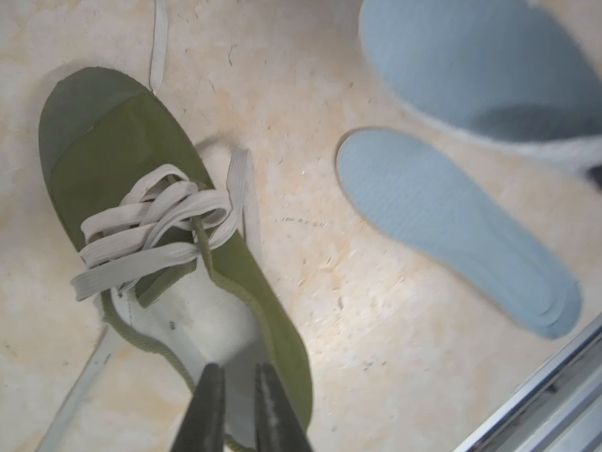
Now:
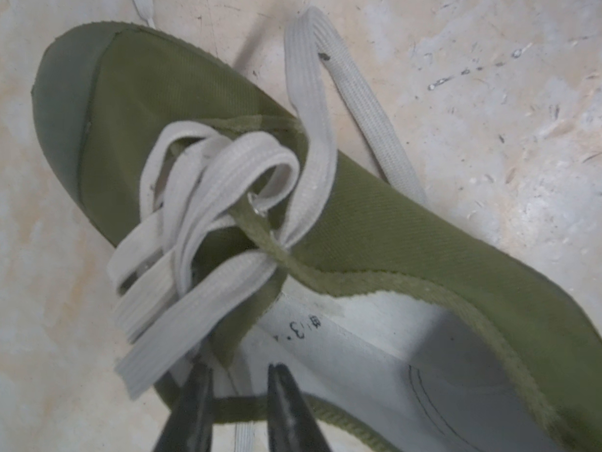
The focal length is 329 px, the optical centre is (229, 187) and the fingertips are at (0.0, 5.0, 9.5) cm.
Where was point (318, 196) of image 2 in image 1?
[228, 233]
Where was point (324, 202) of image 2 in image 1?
[229, 237]
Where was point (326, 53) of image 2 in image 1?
[244, 173]
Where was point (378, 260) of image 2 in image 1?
[239, 278]
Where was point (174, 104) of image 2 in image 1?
[164, 151]
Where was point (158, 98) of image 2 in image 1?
[156, 143]
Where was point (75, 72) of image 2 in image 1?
[100, 93]
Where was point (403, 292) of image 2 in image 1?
[242, 300]
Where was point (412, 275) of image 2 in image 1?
[249, 292]
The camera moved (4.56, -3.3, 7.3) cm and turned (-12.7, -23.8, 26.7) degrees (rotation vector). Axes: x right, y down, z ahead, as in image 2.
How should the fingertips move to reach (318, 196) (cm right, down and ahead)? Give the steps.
Match in image 1: (228, 233)
Lens distortion: small, but non-square pixels can throw off triangulation
Depth ≈ 8.7 cm
Right of the camera = (x - centre x) * depth / focal length = (318 - 229) * 8.7 / 329 = 2.4 cm
Down from the camera = (y - centre y) * depth / focal length = (196 - 187) * 8.7 / 329 = 0.2 cm
From the fingertips = (right, down, depth) - fingertips = (2.4, 0.2, 8.7) - (0.0, 5.0, 9.5) = (2.4, -4.8, -0.8) cm
Is that point where the fingertips would close? no
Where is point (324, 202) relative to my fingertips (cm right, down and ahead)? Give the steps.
Match in image 1: (229, 237)
Lens distortion: small, but non-square pixels can throw off triangulation
Depth ≈ 8.6 cm
Right of the camera = (x - centre x) * depth / focal length = (324 - 229) * 8.6 / 329 = 2.5 cm
Down from the camera = (y - centre y) * depth / focal length = (202 - 187) * 8.6 / 329 = 0.4 cm
From the fingertips = (right, down, depth) - fingertips = (2.5, 0.4, 8.6) - (0.0, 5.0, 9.5) = (2.5, -4.6, -0.9) cm
Is that point where the fingertips would close? no
